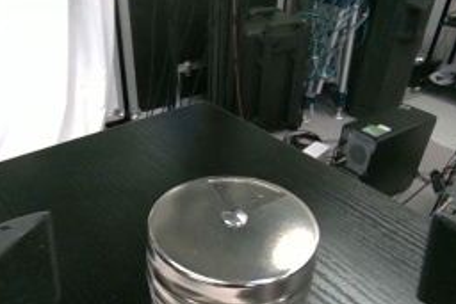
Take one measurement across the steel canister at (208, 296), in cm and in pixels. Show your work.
Physical size ≈ 3.5 cm
Endpoints: (152, 296), (305, 296)
Apparent size = 305 - 152 = 153 px
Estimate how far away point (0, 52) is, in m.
1.507
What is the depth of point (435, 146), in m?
2.115
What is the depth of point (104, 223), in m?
0.213
